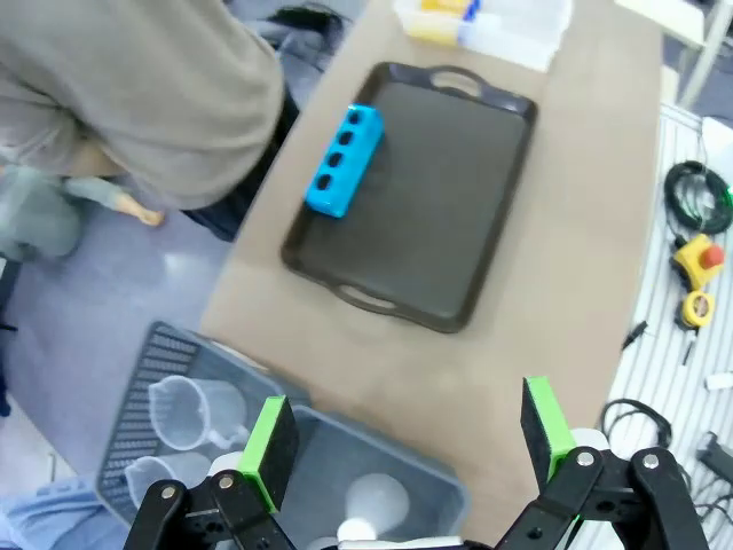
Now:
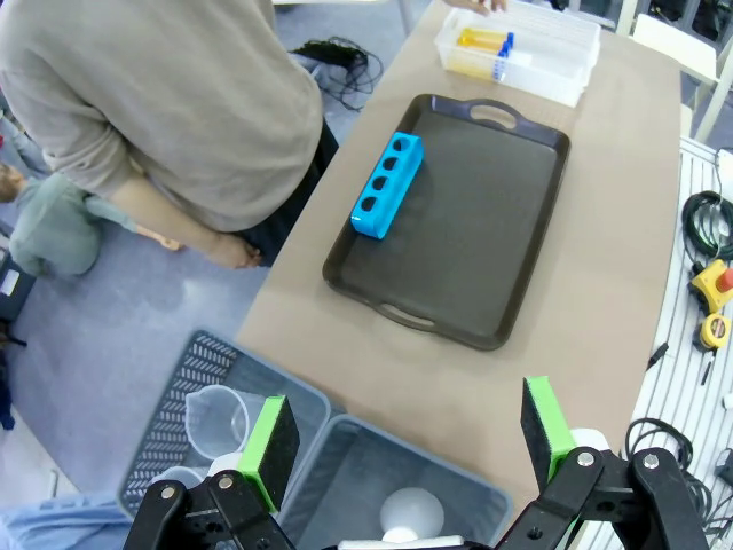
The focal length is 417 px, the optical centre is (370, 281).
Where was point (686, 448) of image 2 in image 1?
[666, 431]
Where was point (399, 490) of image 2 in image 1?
[364, 476]
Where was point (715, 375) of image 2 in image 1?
[697, 355]
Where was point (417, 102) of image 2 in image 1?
[377, 70]
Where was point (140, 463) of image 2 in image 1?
[113, 453]
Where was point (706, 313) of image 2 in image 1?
[688, 290]
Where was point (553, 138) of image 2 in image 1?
[521, 105]
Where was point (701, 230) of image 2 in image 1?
[684, 202]
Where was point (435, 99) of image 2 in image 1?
[395, 67]
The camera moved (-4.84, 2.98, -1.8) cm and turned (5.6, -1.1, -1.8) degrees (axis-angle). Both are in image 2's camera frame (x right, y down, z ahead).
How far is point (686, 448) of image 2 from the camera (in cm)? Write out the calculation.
Same point in image 1: (666, 431)
Lens distortion: too large to triangulate
Depth ≈ 54.3 cm
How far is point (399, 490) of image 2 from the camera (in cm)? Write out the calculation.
Same point in image 1: (364, 476)
Lens distortion: too large to triangulate
Depth ≈ 50.4 cm
